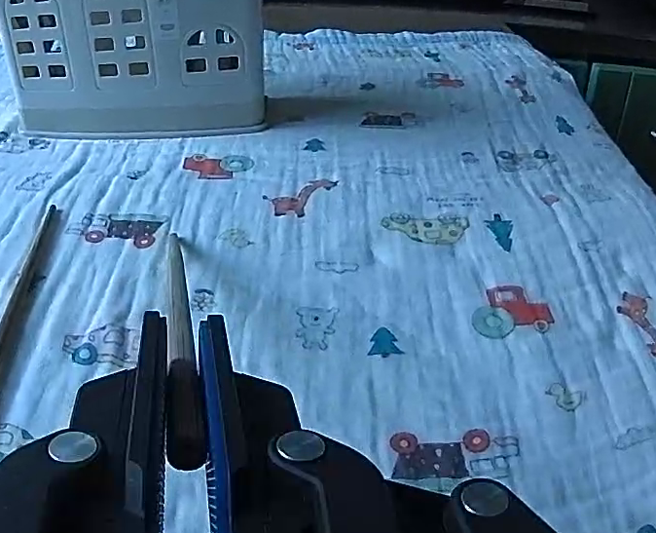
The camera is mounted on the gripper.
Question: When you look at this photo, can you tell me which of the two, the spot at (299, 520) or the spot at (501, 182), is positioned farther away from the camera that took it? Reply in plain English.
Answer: My answer is the spot at (501, 182).

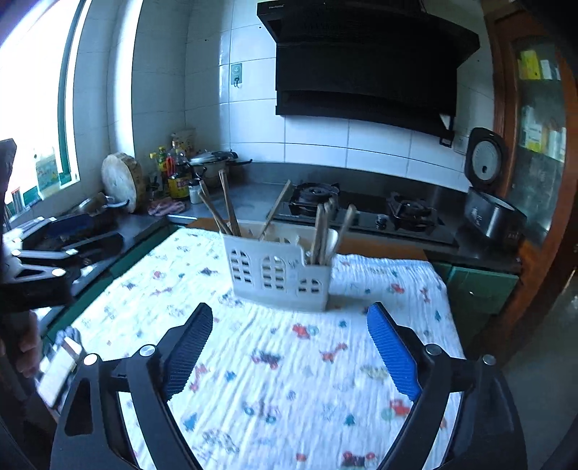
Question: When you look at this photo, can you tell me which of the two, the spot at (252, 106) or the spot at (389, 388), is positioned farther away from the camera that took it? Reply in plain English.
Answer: My answer is the spot at (252, 106).

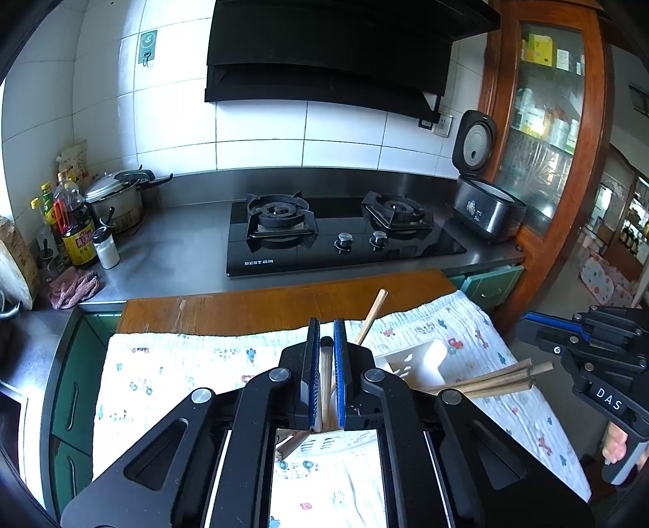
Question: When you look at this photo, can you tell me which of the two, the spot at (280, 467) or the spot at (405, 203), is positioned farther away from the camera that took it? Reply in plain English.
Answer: My answer is the spot at (405, 203).

